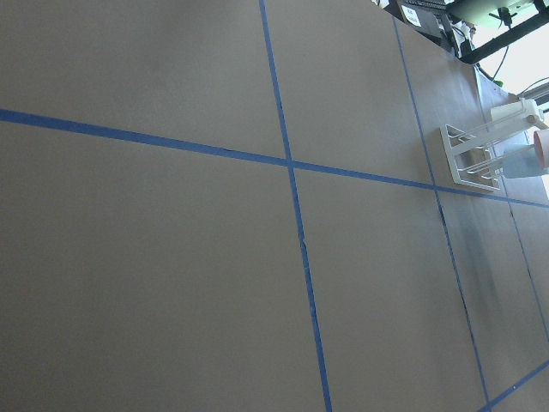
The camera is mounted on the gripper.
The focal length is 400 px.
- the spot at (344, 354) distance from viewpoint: 0.486 metres
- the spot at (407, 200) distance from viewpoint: 0.693 metres
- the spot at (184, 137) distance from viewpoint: 0.419 metres
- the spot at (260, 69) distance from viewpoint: 0.530 metres
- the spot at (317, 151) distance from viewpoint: 0.563 metres
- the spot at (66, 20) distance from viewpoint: 0.367 metres
